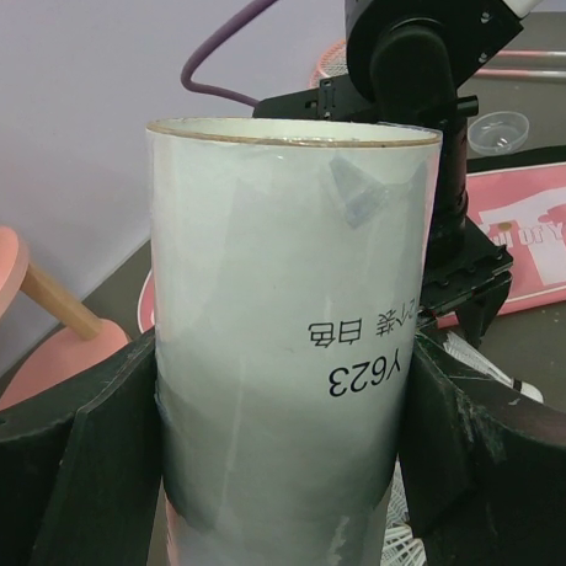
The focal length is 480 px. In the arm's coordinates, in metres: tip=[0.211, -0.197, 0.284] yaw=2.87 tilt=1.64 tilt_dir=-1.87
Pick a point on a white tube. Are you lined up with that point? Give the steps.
White tube: at (289, 224)
Spot straight below the gripper: (439, 554)
Gap right in the picture ≈ 0.030 m, after correcting for the viewing angle (in raw pixels, the point is left of the landing spot)
Gap up in the picture ≈ -0.032 m, after correcting for the viewing angle (in raw pixels, the point is above the landing spot)
Picture right, in the arm's axes = (cos(yaw), sin(yaw)) = (cos(2.87), sin(2.87)) = (-0.963, 0.268)
Picture up, in the arm's axes = (-sin(yaw), cos(yaw)) = (-0.268, -0.963)
Move = gap right * picture right + gap up * picture up = 0.030 * (-0.963, 0.268) + (-0.032) * (-0.268, -0.963) = (-0.020, 0.039) m
New position = tip + move = (0.211, -0.197) + (-0.020, 0.039) = (0.191, -0.158) m
Distance to move = sqrt((-0.020)^2 + 0.039^2) = 0.044 m
Lined up (within 0.02 m)? 0.044 >= 0.02, so no
